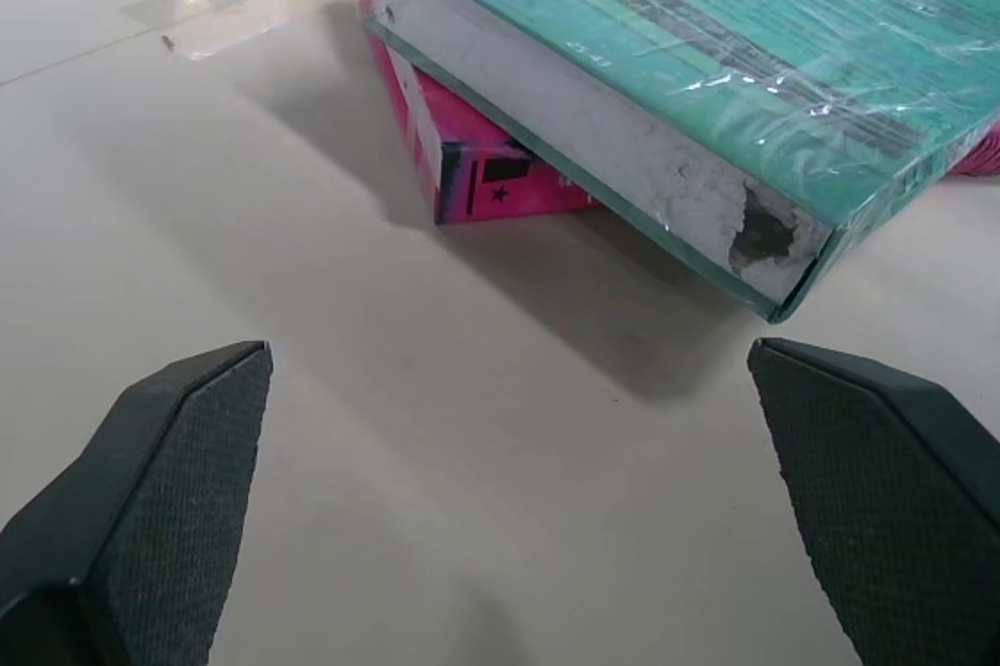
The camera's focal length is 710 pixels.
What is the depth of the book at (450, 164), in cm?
20.0
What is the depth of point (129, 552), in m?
0.060
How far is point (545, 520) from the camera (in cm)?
14.2
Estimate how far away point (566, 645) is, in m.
0.125
